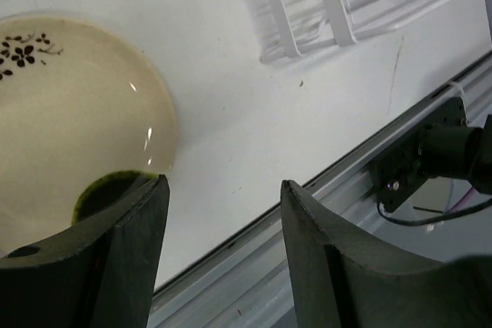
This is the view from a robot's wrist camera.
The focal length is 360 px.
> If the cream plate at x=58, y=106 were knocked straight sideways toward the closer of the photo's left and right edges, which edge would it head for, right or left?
Left.
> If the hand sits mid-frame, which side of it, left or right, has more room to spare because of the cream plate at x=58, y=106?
Right.
